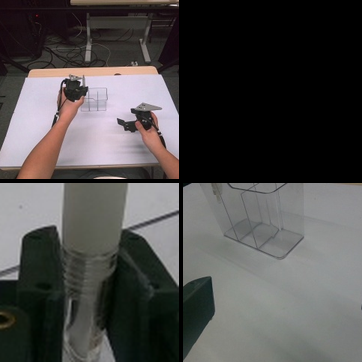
Q1. What's the length of the vector from point x=176, y=209 to point x=4, y=222, in inches?
A1. ~5.2 inches

Q2. From where this photo was taken, how far away is point x=139, y=289, in inches?
A2. ~3.3 inches

Q3. how far between point x=75, y=287 and point x=134, y=183
(in inches)
A3. ~9.5 inches

Q4. Looking at this photo, what's the depth of point x=134, y=183, in inches?
A4. ~12.6 inches

